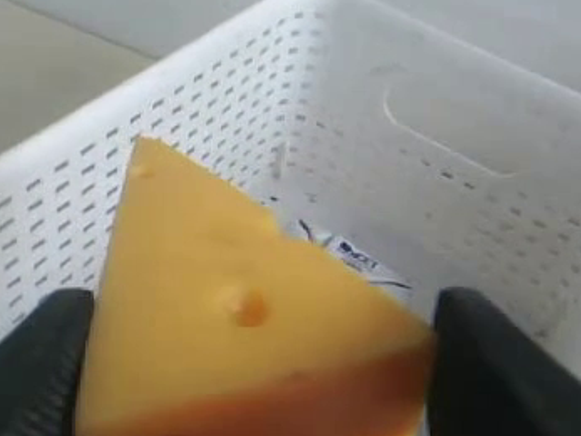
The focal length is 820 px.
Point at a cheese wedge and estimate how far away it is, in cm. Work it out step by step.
Position in the image: (253, 379)
Endpoints: (90, 340), (419, 415)
Span in pixels = √((419 − 90)² + (415 − 340)²) = 337 px
Real span ≈ 4.4 cm
Depth = focal length × real span ÷ span in pixels = 820 × 4.4 ÷ 337 = 10.7 cm
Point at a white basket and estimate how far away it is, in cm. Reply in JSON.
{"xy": [521, 185], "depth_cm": 28.8}
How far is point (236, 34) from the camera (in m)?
0.27
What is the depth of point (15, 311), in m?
0.24
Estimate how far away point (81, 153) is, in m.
0.23
